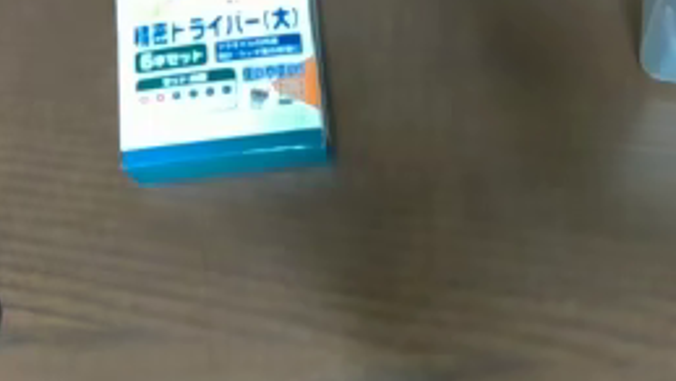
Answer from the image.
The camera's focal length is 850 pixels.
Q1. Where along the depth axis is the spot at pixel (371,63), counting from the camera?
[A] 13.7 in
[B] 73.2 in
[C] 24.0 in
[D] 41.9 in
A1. A

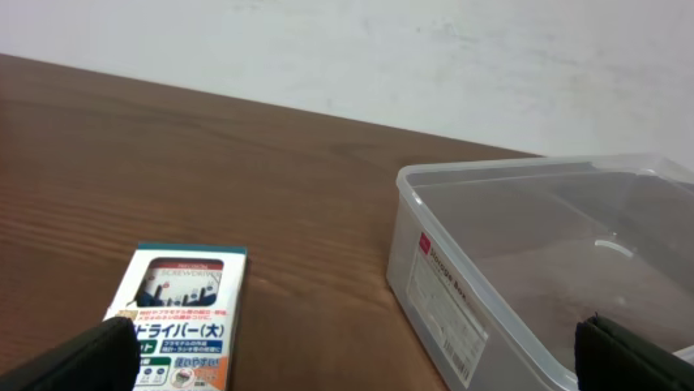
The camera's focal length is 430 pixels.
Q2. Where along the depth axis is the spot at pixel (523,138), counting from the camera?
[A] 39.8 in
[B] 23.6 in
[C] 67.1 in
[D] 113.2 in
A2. B

